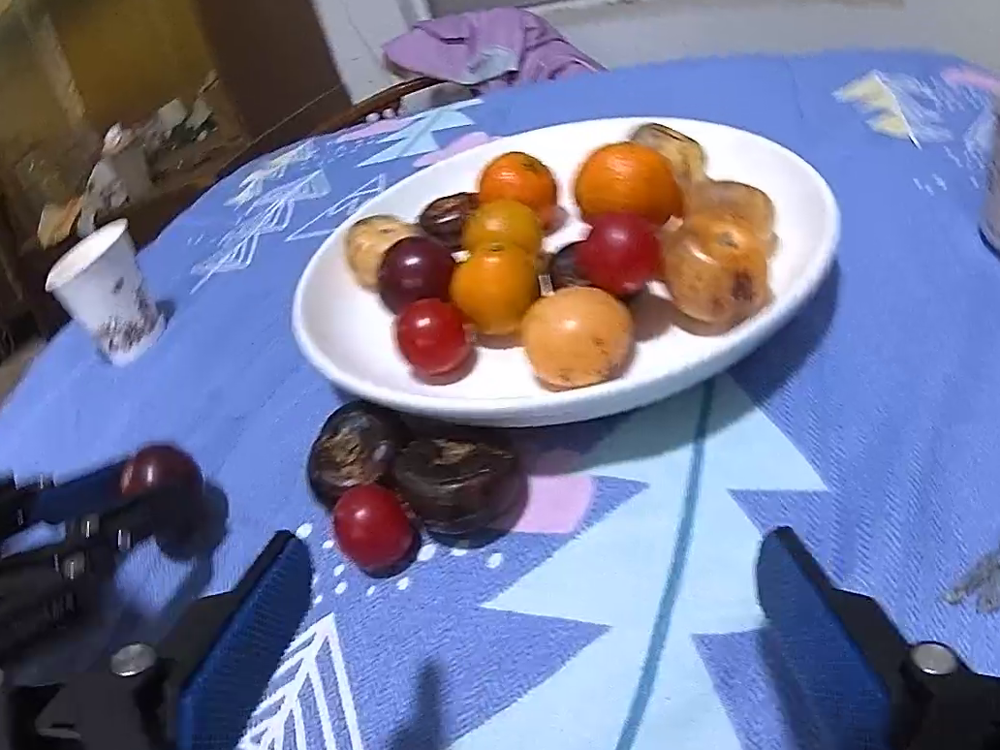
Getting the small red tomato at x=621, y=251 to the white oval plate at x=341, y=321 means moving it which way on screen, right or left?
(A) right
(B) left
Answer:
B
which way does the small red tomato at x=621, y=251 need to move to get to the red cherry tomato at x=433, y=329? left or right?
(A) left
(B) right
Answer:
A
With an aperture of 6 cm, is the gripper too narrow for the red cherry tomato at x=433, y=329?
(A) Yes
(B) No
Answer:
B
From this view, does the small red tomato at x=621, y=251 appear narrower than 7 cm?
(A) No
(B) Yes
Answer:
B
